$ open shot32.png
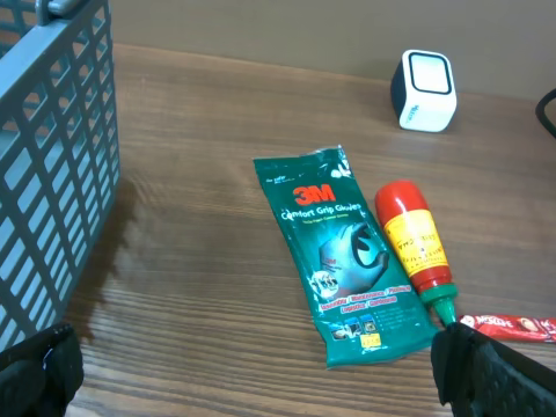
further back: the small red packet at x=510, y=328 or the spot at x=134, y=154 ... spot at x=134, y=154
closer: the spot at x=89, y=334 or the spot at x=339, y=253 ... spot at x=89, y=334
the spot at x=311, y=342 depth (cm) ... 39.4
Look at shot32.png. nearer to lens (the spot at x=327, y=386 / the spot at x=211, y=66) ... spot at x=327, y=386
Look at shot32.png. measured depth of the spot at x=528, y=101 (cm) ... 78.6
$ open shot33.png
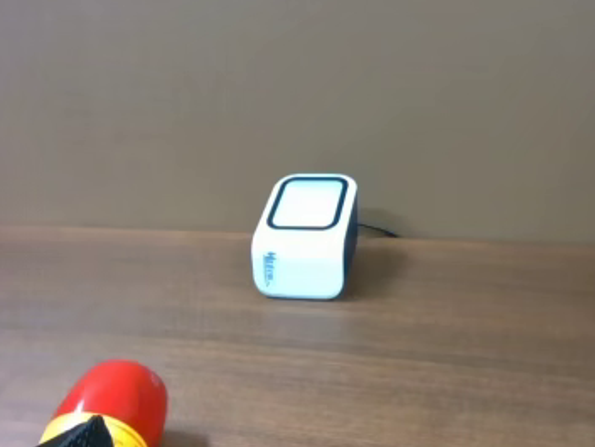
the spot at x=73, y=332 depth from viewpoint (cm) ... 51.9
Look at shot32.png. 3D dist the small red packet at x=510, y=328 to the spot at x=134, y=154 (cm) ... 51.7
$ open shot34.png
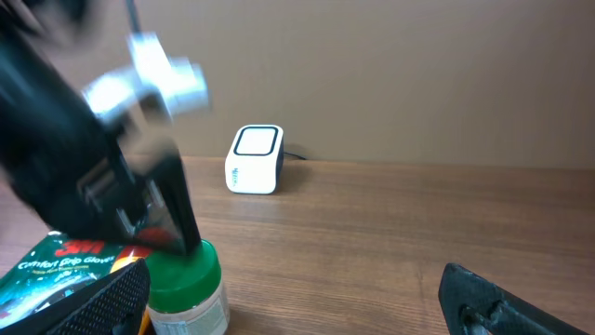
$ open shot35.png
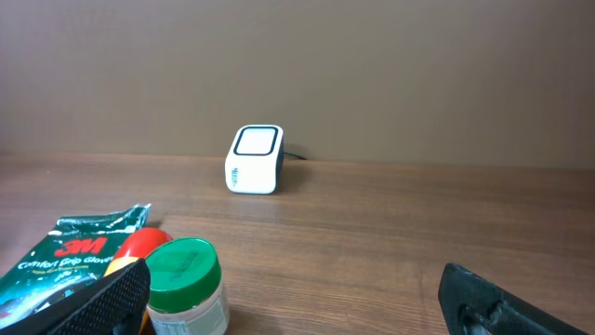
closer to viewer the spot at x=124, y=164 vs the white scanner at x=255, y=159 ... white scanner at x=255, y=159
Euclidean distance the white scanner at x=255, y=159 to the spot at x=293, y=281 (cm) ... 23.1
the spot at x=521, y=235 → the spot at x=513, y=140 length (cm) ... 24.2
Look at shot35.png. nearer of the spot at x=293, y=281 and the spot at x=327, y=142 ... spot at x=293, y=281
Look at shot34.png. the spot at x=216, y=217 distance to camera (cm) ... 46.5
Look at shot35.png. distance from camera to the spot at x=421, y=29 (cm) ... 50.6
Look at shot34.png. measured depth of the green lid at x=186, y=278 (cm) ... 21.6
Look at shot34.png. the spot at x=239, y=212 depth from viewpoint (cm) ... 47.6
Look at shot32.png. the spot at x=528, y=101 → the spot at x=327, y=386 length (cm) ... 73.9
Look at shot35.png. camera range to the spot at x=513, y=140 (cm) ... 55.6
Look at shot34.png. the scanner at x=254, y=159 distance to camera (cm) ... 51.1
